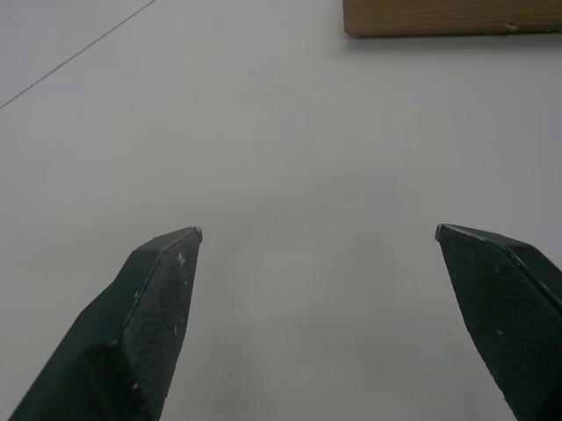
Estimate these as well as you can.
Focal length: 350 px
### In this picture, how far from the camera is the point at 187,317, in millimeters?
88 mm

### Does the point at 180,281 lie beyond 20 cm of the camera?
no

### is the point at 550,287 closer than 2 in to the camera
no

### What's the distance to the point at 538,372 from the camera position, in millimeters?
62 mm

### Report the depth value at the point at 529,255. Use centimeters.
7.0 cm

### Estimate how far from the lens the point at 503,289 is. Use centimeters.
7.2 cm

